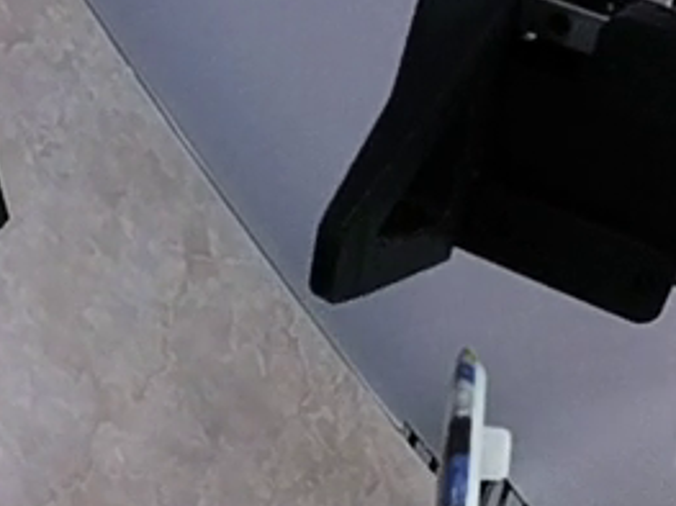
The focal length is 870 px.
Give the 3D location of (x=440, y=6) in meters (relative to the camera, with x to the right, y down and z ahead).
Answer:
(0.020, -0.049, 0.174)

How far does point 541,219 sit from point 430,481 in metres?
0.537

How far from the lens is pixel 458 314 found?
0.734 metres

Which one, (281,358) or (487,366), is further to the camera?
(487,366)

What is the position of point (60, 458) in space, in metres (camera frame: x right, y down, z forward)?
(-0.146, 0.109, 0.454)

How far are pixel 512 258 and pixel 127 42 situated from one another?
0.612 m

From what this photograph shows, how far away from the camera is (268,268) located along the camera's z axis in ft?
2.251

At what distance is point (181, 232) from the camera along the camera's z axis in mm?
628

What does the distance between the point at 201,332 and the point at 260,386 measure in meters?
0.056

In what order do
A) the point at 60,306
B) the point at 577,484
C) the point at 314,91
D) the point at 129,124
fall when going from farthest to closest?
the point at 577,484 → the point at 314,91 → the point at 129,124 → the point at 60,306

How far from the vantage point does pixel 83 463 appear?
463mm

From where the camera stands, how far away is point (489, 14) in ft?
0.565

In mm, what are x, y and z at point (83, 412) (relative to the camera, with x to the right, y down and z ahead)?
(-140, 89, 482)

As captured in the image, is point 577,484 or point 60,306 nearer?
point 60,306

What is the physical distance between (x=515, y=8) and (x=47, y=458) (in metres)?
0.363

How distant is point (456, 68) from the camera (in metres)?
0.165

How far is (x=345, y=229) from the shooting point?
0.143 meters

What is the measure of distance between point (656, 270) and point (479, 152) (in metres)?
0.048

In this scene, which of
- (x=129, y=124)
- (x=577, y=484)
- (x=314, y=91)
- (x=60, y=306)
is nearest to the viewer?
(x=60, y=306)

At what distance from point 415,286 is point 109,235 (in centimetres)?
27.3

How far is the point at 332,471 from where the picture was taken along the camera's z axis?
62.0 cm

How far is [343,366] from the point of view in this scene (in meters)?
0.694

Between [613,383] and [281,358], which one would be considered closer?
[281,358]
